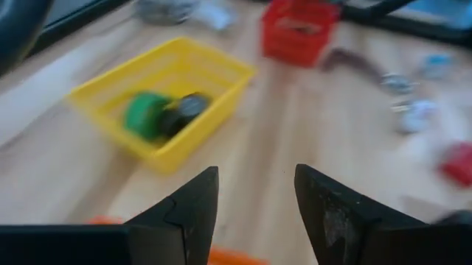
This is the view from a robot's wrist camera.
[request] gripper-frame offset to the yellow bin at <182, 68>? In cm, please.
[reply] left by 8 / up by 3 / forward by 22
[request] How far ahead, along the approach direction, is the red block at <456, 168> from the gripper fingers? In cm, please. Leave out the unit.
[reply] 14
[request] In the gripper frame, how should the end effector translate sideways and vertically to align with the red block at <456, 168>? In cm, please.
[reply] right by 23 / down by 7
